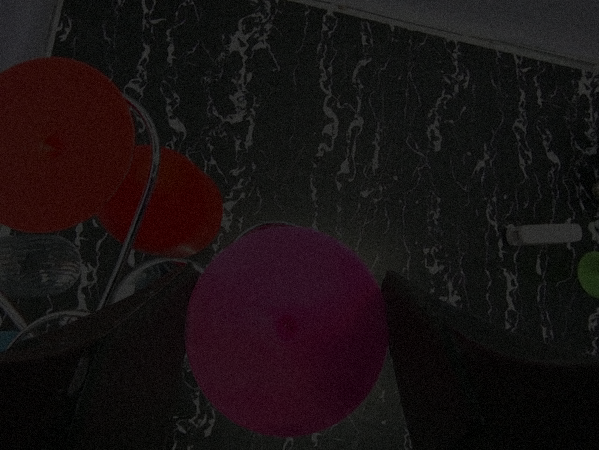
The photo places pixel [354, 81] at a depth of 56.1 cm.
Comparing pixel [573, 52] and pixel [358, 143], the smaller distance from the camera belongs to pixel [358, 143].
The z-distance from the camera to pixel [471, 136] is 58.4 cm.
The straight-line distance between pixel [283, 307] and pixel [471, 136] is 56.5 cm.
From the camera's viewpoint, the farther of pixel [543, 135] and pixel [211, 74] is pixel [543, 135].
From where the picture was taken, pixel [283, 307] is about 13.2 cm away.
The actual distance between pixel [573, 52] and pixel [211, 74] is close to 62.7 cm.
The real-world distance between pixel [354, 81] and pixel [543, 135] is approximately 33.8 cm.
